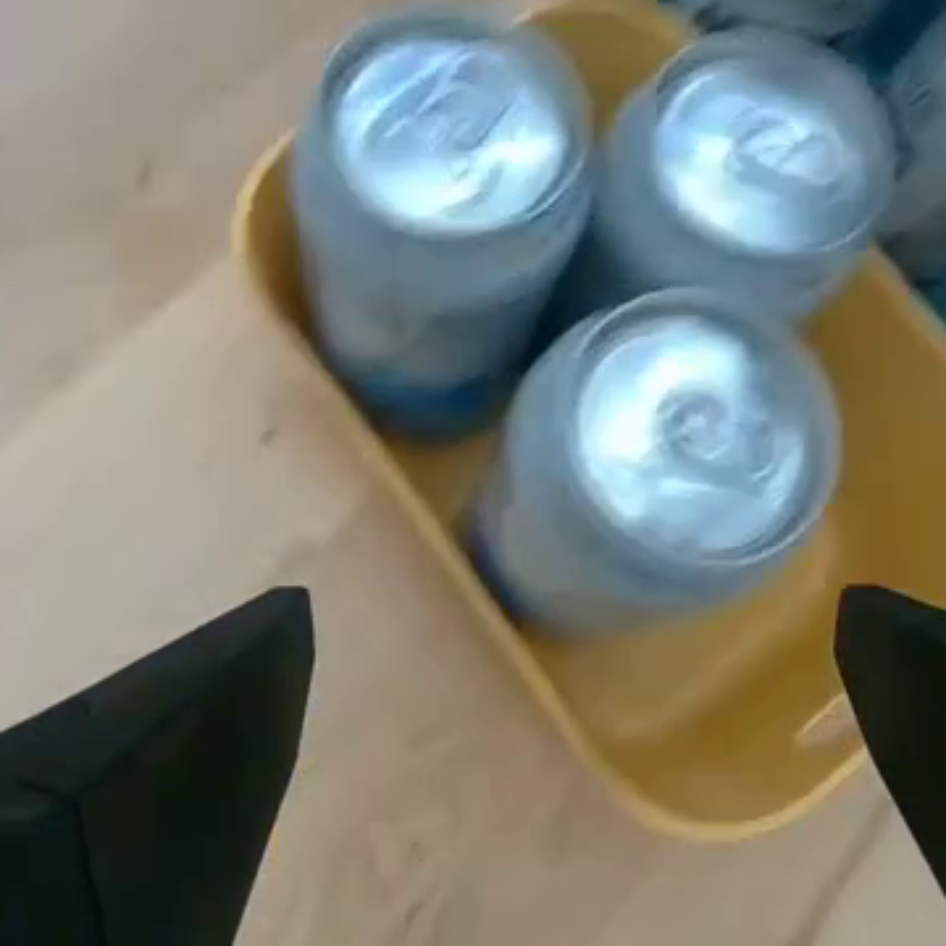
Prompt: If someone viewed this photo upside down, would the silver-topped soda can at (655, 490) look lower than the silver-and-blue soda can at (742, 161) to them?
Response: no

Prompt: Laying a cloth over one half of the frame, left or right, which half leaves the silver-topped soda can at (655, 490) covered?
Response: right

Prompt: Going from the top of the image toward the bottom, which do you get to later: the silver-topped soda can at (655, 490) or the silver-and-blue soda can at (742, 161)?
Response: the silver-topped soda can

